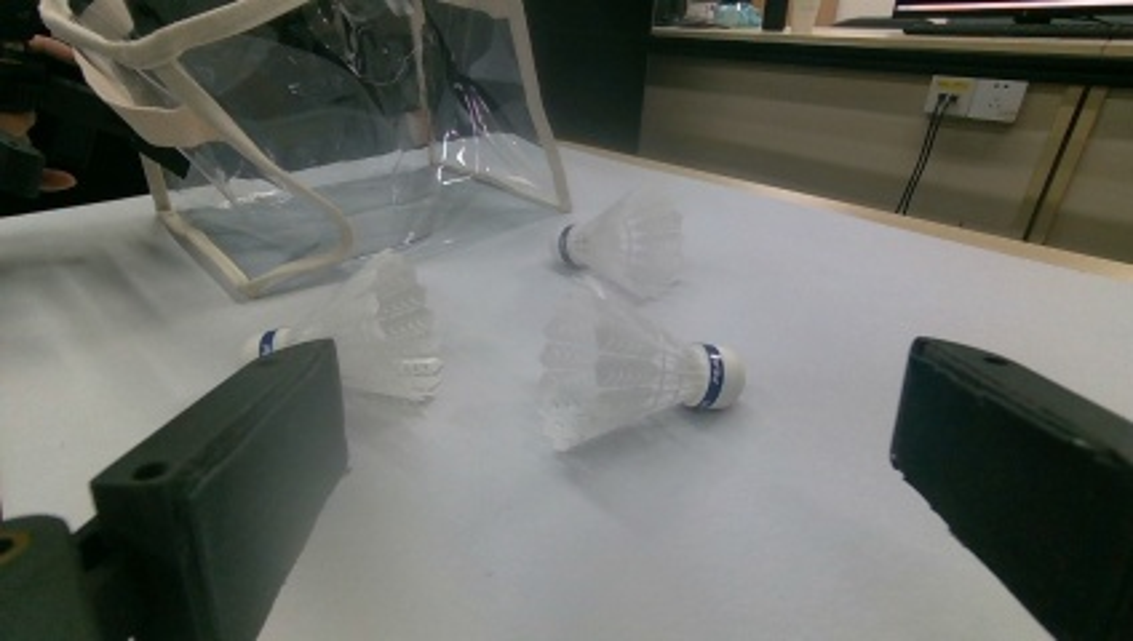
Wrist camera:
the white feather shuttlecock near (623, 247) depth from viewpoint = 33.3 cm
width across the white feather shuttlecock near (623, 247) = 6.1 cm
